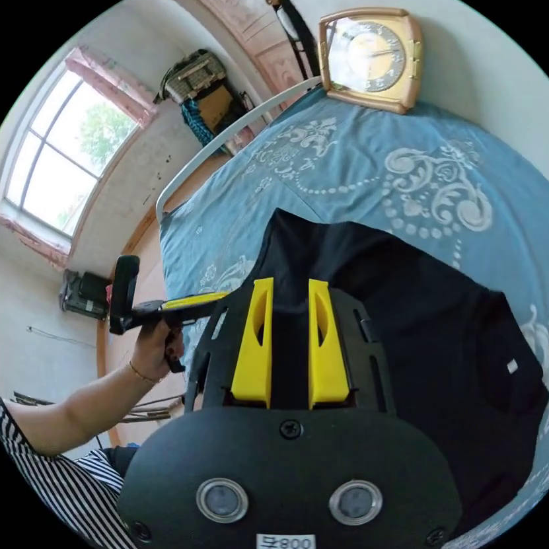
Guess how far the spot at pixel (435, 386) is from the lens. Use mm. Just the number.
174
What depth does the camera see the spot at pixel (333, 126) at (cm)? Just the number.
47.6
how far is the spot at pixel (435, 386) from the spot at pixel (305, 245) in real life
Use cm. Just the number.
33.7
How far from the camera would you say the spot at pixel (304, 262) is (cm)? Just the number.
34.6
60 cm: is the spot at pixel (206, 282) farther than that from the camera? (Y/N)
N
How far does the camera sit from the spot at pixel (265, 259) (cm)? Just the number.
40.1
